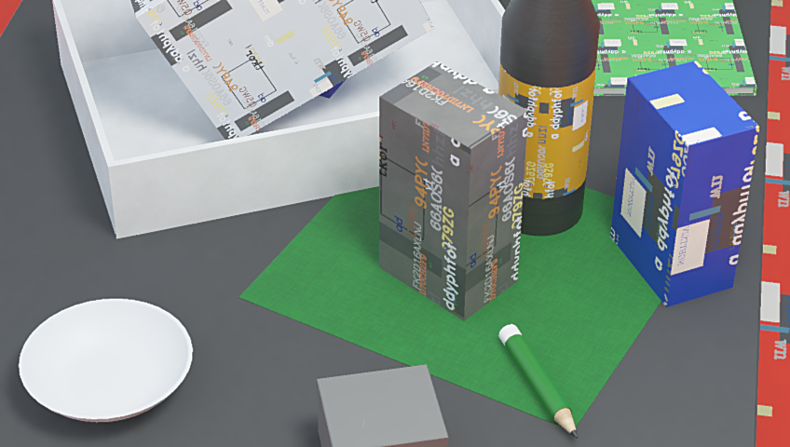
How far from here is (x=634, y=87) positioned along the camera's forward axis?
1399 millimetres

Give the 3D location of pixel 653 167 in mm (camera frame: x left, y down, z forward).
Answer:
(-198, -43, 1404)

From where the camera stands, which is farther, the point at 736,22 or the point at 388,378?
the point at 736,22

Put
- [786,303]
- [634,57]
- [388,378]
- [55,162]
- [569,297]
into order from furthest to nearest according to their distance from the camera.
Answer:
[786,303] > [634,57] > [55,162] > [569,297] > [388,378]

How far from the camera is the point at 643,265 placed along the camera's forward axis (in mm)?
1466

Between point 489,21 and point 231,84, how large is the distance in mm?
260

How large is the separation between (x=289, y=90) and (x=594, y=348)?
0.358m

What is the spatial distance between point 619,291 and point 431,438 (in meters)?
0.268

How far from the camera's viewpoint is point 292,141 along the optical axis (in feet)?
4.925

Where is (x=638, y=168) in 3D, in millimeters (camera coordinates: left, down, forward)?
(-190, -43, 1429)

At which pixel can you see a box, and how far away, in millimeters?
[682,182], 1366 millimeters

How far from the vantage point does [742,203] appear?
140.6 cm

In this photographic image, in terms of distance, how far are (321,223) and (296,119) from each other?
14.3cm

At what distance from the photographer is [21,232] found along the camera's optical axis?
151.3cm

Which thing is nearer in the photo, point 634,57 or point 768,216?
point 634,57

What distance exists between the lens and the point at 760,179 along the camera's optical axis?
1572mm

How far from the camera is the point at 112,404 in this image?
1357 millimetres

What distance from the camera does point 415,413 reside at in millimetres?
1279
